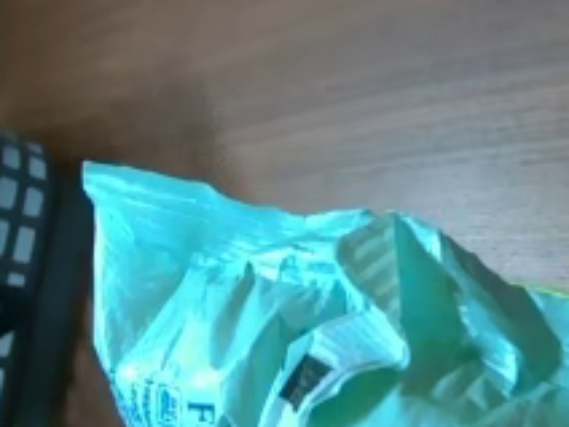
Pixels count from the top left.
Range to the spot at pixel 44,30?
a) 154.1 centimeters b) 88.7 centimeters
b

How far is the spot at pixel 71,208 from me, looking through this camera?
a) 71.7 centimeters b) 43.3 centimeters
a

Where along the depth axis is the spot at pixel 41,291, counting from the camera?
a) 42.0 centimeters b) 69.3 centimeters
b

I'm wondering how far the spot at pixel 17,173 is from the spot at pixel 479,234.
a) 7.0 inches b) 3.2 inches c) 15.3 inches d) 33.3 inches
c

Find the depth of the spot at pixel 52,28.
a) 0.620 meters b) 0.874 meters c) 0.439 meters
b

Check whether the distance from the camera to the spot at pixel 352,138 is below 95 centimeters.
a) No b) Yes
b

